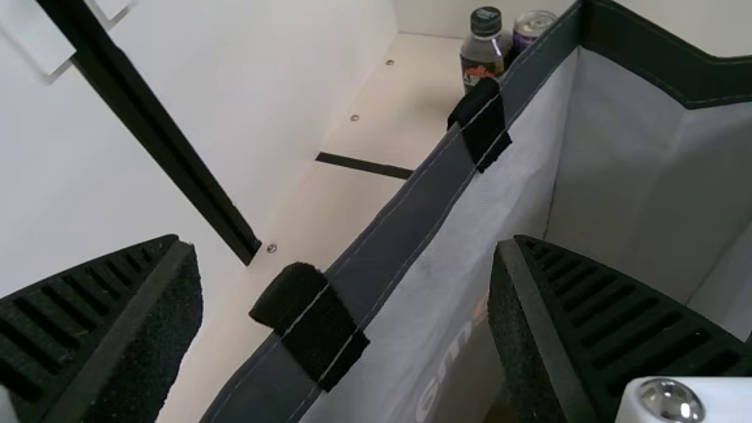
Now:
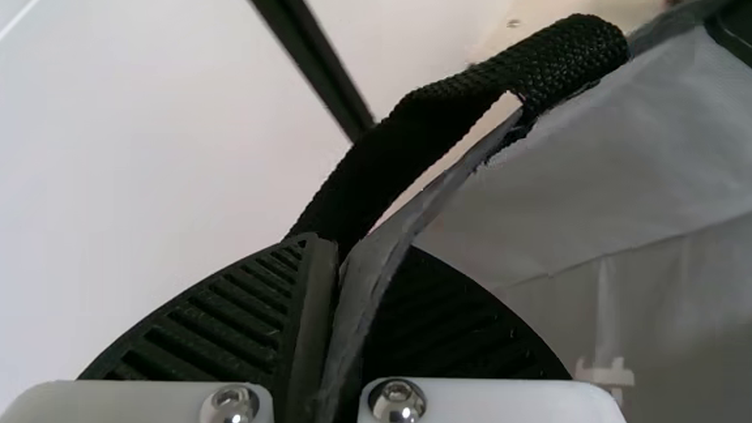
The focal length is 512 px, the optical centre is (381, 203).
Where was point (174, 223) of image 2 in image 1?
hidden
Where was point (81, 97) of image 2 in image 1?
out of view
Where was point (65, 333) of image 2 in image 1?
out of view
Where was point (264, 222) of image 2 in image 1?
hidden
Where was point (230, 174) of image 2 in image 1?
[90, 256]
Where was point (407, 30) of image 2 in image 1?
[257, 125]
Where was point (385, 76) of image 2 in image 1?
[240, 164]
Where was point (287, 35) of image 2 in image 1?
[144, 132]
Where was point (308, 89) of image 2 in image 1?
[166, 177]
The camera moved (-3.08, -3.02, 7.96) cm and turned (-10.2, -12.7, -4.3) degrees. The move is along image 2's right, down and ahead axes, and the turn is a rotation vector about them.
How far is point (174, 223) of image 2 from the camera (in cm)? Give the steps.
Match in image 1: hidden, so can't triangulate
Estimated depth ≈ 42.2 cm
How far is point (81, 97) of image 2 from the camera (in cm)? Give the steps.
Match in image 1: out of view, so can't triangulate
Estimated depth ≈ 33.0 cm
